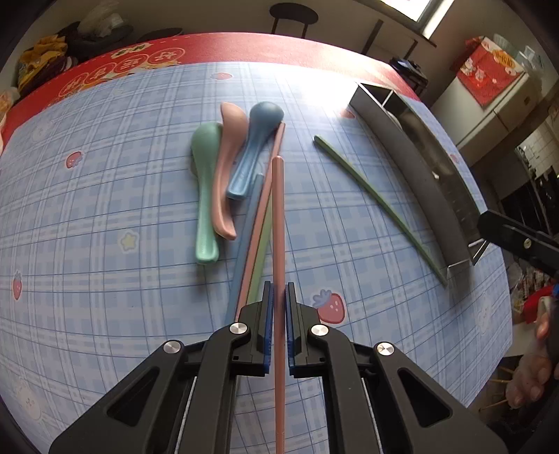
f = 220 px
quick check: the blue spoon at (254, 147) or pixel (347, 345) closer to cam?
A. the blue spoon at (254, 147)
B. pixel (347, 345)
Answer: B.
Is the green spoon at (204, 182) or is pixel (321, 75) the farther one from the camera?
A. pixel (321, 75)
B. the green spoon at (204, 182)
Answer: A.
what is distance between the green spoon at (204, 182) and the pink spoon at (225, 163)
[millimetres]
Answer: 22 millimetres
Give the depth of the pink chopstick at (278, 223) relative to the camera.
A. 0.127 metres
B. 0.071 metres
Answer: A.
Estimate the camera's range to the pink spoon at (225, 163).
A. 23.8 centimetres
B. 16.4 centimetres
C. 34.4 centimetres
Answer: B.
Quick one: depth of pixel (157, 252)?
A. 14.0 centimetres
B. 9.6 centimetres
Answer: A.
